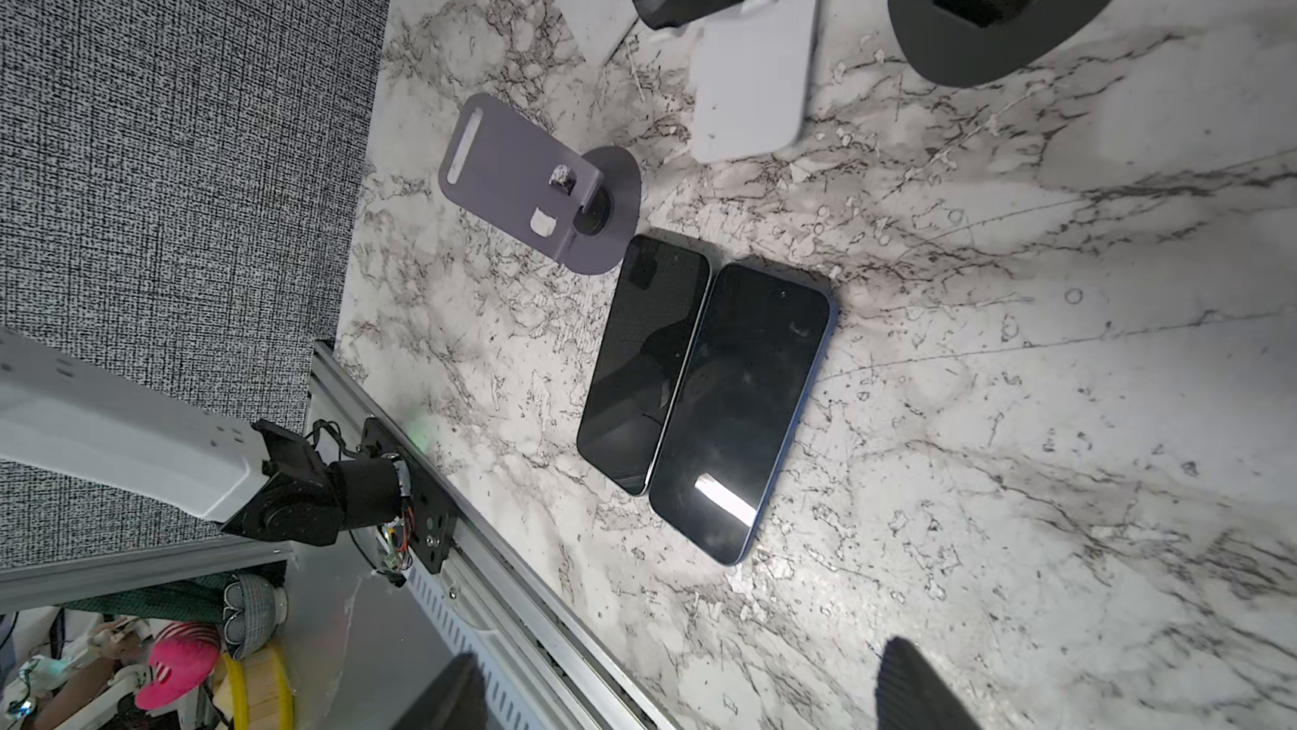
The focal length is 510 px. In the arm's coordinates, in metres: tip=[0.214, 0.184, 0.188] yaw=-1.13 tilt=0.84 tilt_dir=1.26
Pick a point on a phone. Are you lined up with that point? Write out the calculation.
Phone: at (768, 319)
Going straight down, the gripper lands at: (888, 532)
Gap right in the image ~ -0.051 m
Gap up in the image ~ 0.097 m
Image right, in the arm's axes = (cos(yaw), sin(yaw)) = (cos(-1.13), sin(-1.13)) = (0.427, -0.904)
Image up, in the arm's axes = (-sin(yaw), cos(yaw)) = (0.904, 0.427)
Move = gap right * image right + gap up * image up = -0.051 * (0.427, -0.904) + 0.097 * (0.904, 0.427) = (0.066, 0.088) m
Target = tip + move = (0.214, 0.184) + (0.066, 0.088) = (0.280, 0.272) m
Length of the move = sqrt(0.066**2 + 0.088**2) = 0.110 m
Lined up (within 0.02 m)? 0.110 >= 0.02, so no
